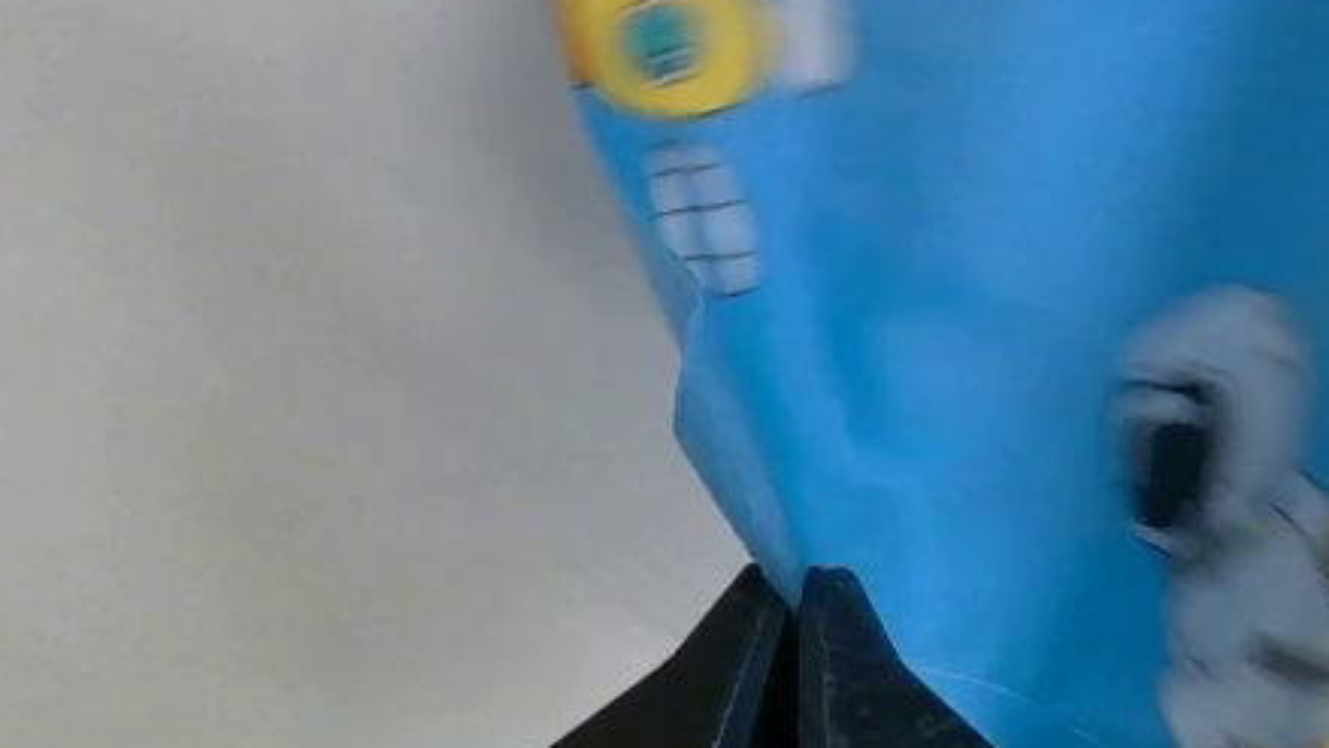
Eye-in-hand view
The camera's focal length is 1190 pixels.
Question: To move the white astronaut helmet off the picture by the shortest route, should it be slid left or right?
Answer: Right

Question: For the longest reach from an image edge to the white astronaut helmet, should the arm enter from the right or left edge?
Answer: Left

